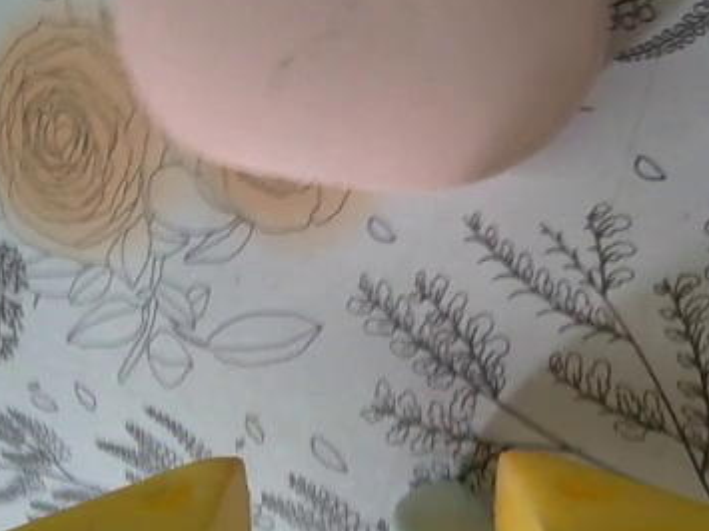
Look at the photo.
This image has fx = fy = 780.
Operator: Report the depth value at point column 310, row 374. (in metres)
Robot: 0.123 metres.
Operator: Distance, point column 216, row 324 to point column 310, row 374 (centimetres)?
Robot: 1.8 centimetres.
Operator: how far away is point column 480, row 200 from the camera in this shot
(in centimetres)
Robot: 10.7 centimetres.
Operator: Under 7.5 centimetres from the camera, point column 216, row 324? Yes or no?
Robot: No.
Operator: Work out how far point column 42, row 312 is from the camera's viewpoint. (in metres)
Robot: 0.143 metres.
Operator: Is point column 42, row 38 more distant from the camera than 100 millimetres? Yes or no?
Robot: Yes.
